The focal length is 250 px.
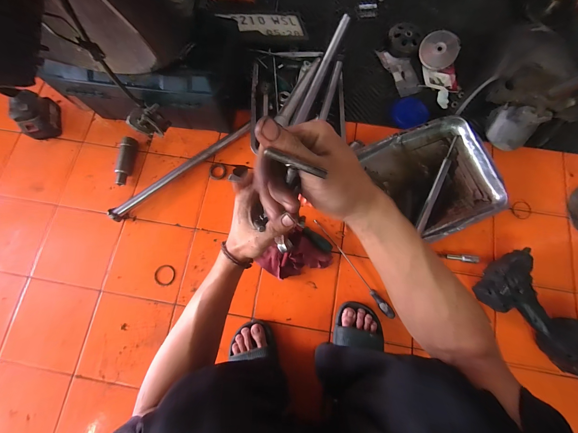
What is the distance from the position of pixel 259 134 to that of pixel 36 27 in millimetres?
308

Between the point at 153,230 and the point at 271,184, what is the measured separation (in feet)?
1.959

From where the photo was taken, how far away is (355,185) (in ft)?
0.703

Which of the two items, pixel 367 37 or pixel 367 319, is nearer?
pixel 367 319

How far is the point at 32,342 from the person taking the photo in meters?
0.621

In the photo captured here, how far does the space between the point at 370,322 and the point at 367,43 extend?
2.795 ft

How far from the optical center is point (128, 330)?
2.056 feet

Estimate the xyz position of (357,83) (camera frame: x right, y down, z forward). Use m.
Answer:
(0.213, -0.415, 0.773)

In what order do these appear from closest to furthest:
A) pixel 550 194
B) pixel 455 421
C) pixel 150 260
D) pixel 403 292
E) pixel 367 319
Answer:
pixel 455 421, pixel 403 292, pixel 367 319, pixel 150 260, pixel 550 194

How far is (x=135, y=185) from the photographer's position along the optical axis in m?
0.721

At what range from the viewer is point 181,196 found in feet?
2.313

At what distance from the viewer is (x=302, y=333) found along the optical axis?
0.616 m

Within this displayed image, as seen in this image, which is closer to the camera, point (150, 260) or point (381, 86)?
point (150, 260)

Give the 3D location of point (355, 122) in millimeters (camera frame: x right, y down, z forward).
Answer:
(204, -287, 756)

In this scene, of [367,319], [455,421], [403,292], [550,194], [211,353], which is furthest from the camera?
[550,194]

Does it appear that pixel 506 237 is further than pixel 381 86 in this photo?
No

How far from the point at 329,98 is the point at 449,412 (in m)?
0.690

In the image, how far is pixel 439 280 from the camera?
26.4 cm

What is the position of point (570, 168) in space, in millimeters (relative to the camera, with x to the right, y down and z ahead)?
(817, -137, 717)

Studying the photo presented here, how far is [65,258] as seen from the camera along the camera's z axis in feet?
2.206

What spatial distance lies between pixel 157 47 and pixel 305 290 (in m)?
0.606

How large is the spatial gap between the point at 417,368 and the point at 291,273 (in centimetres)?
42.4

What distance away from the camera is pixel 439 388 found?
19.9cm
